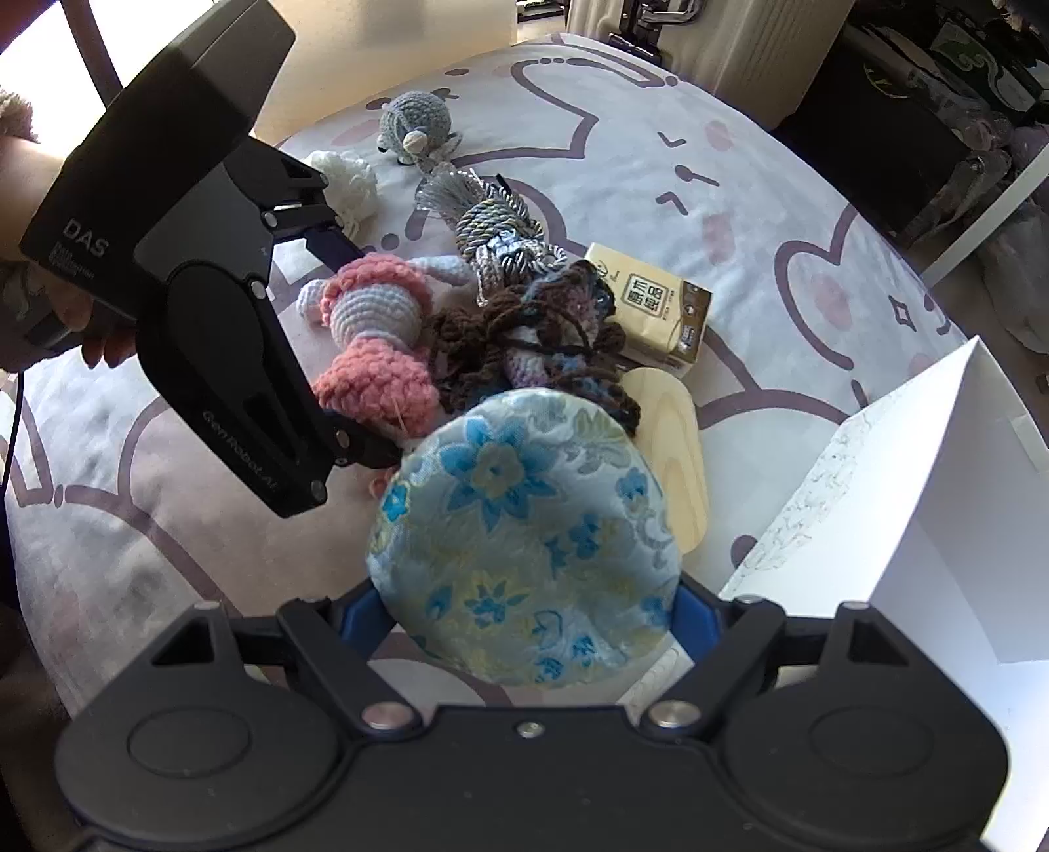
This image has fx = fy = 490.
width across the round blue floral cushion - 2.9 inches.
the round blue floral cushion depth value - 4.4 inches.
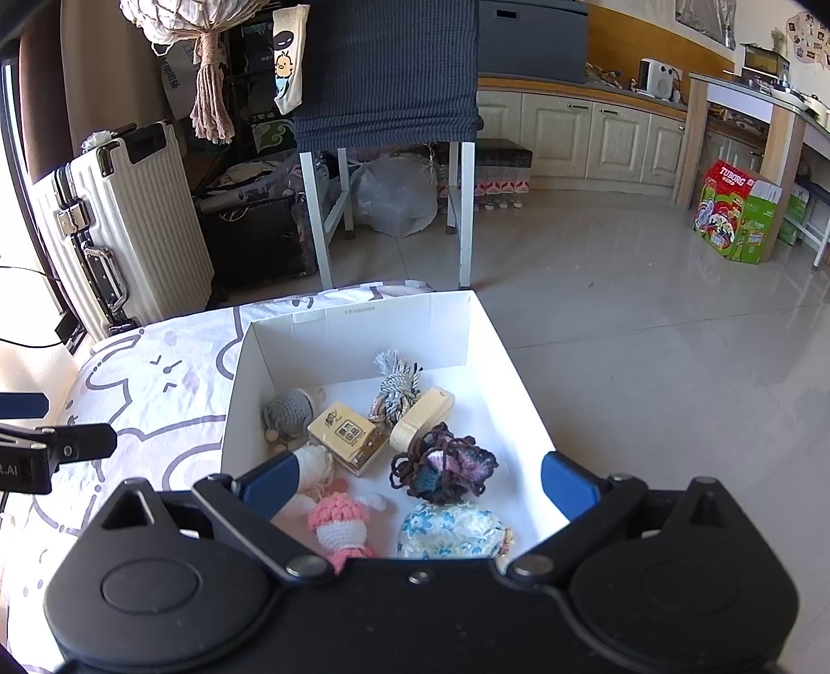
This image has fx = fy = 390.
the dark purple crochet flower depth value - 13.4 inches.
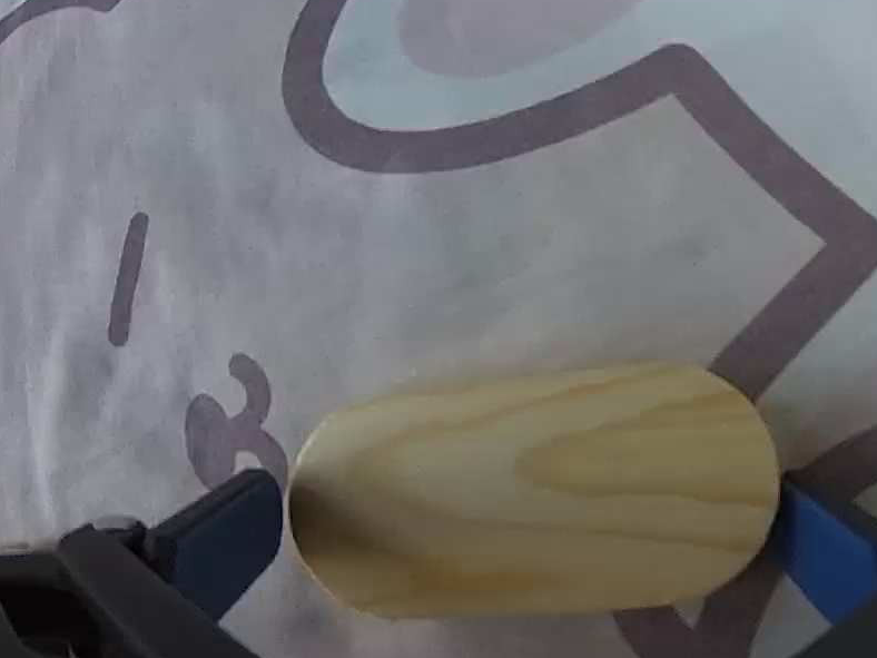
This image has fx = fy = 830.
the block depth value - 4.8 inches.
